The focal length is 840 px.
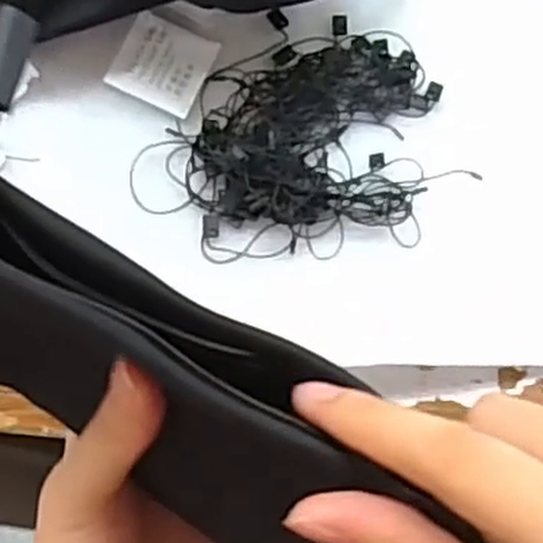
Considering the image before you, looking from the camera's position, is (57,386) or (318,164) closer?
(57,386)

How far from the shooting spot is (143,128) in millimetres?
388

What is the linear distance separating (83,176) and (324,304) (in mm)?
125

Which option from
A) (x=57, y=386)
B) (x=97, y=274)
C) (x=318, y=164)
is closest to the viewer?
(x=97, y=274)

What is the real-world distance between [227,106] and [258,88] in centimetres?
1.7

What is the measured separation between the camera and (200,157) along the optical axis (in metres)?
0.383

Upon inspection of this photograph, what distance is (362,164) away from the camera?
14.78 inches

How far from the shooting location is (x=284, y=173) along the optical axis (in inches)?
14.45

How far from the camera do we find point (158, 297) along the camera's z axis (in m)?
0.208

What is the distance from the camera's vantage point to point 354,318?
1.213 ft

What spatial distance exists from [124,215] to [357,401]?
0.667ft

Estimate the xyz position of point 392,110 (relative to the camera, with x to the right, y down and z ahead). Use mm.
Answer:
(57, -76, 387)

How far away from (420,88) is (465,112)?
0.079 ft

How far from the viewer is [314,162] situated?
1.234 feet

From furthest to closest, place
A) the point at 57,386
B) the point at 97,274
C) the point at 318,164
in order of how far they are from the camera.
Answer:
the point at 318,164
the point at 57,386
the point at 97,274

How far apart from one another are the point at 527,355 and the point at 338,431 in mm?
197

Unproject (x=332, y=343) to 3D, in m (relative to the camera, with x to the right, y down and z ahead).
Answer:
(0.027, 0.031, 0.370)

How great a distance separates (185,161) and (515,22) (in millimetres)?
176

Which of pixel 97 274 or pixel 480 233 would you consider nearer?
pixel 97 274

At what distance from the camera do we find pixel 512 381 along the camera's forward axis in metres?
0.379

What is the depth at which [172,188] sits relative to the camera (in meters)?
0.383

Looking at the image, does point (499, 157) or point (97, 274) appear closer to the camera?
point (97, 274)

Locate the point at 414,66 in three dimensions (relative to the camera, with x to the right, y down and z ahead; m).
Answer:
(0.068, -0.097, 0.390)
